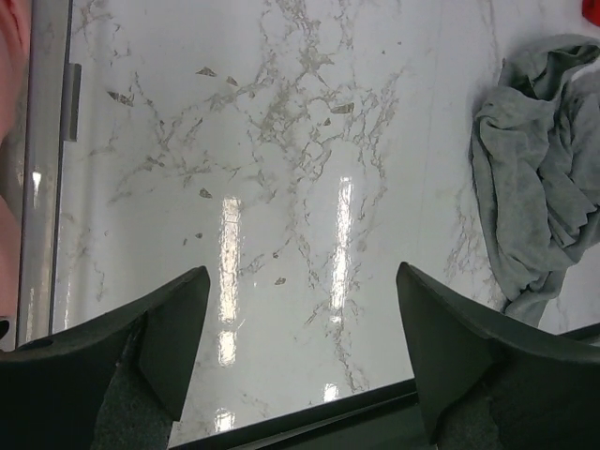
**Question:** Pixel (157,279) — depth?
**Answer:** That's 282 millimeters.

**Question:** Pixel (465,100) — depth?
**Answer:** That's 411 millimeters.

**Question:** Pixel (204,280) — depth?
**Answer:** That's 144 millimeters.

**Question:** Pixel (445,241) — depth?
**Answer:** That's 433 millimeters.

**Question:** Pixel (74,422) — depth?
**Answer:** That's 65 millimeters.

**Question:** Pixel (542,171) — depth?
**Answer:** That's 463 millimeters.

